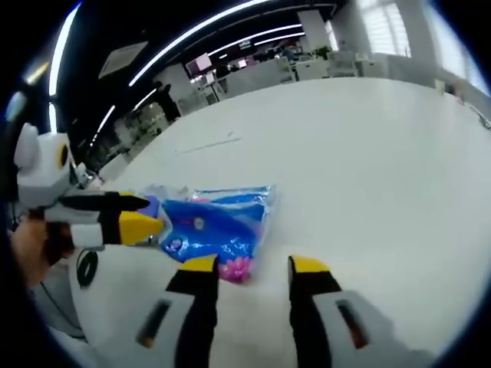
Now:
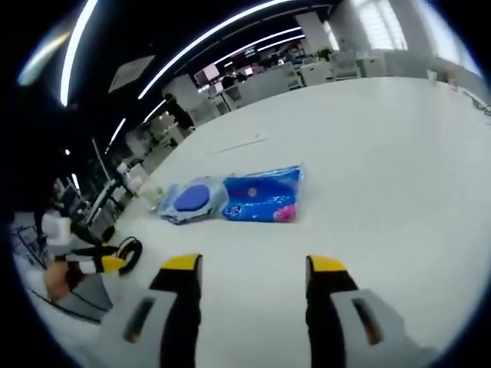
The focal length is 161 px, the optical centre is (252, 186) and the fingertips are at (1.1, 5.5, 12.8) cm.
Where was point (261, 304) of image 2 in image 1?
out of view
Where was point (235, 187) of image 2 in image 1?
[177, 214]
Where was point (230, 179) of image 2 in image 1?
[171, 202]
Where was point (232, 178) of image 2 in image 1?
[175, 201]
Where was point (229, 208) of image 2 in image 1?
[169, 242]
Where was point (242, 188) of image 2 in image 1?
[186, 216]
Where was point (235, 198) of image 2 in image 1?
[179, 227]
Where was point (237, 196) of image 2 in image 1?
[181, 225]
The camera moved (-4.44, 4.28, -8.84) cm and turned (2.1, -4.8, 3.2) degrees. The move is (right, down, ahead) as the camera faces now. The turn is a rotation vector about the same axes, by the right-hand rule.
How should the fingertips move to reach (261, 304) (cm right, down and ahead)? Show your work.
Same point in image 1: out of view, so can't triangulate
Estimated depth: about 14.1 cm
Right of the camera: about 0.9 cm
Down from the camera: about 12.9 cm
From the fingertips = (right, down, depth) - fingertips = (0.9, 12.9, 14.1) - (1.1, 5.5, 12.8) = (-0.2, 7.4, 1.3) cm
If I closed now, would that point be between the fingertips? no
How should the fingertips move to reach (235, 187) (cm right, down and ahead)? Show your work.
Same point in image 1: (177, 214)
Lens distortion: too large to triangulate
Estimated depth: about 27.2 cm
Right of the camera = (x - centre x) * depth / focal length = (235 - 252) * 27.2 / 161 = -2.9 cm
Down from the camera = (y - centre y) * depth / focal length = (187 - 186) * 27.2 / 161 = 0.2 cm
From the fingertips = (right, down, depth) - fingertips = (-2.9, 0.2, 27.2) - (1.1, 5.5, 12.8) = (-4.0, -5.3, 14.4) cm
If I closed now, would that point be between the fingertips? no
